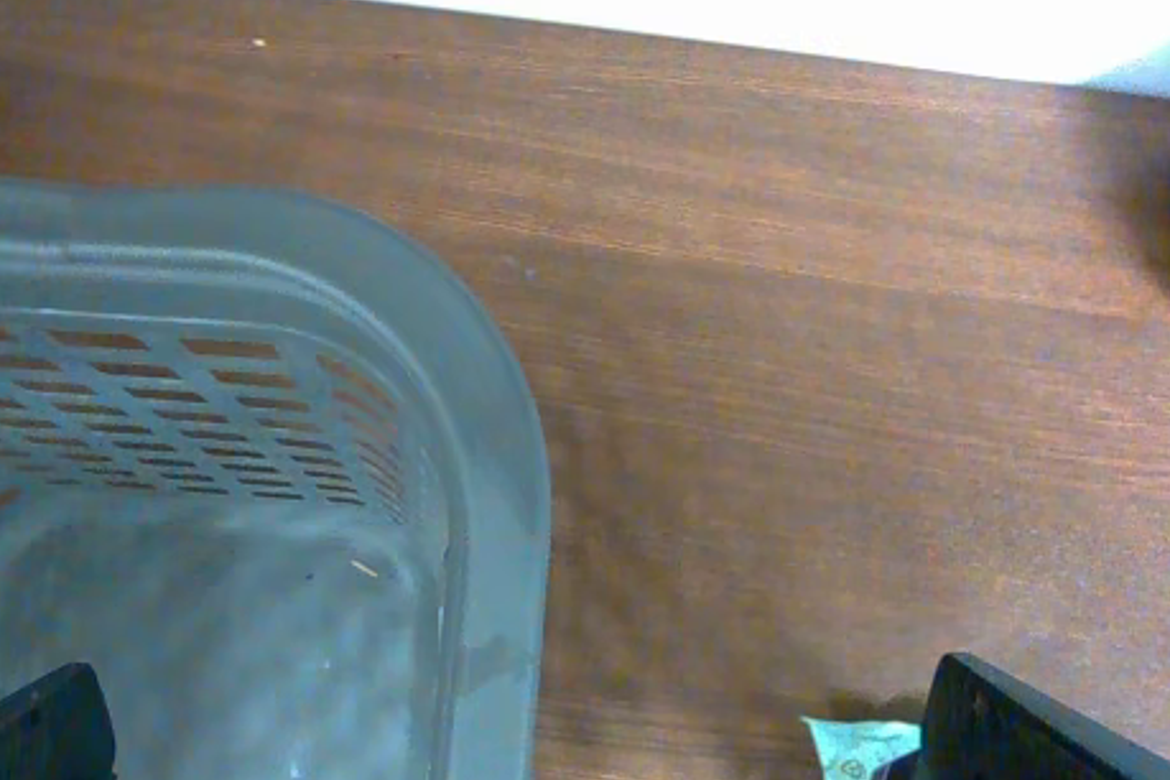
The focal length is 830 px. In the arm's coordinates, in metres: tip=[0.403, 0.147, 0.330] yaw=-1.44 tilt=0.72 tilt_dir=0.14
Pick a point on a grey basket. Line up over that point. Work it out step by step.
Grey basket: at (126, 434)
Going straight down, the gripper lands at: (518, 682)
Error right in the image ≈ -0.154 m
Error up in the image ≈ 0.083 m
Image right, in the arm's axes = (cos(yaw), sin(yaw)) = (cos(-1.44), sin(-1.44)) = (0.130, -0.991)
Image up, in the arm's axes = (-sin(yaw), cos(yaw)) = (0.991, 0.130)
Move = error right × image right + error up × image up = -0.154 × (0.130, -0.991) + 0.083 × (0.991, 0.130) = (0.062, 0.163) m
New position = tip + move = (0.403, 0.147) + (0.062, 0.163) = (0.465, 0.310) m
Distance to move = √(0.062² + 0.163²) = 0.174 m
Already lined up (within 0.02 m)? 0.174 ≥ 0.02, so no
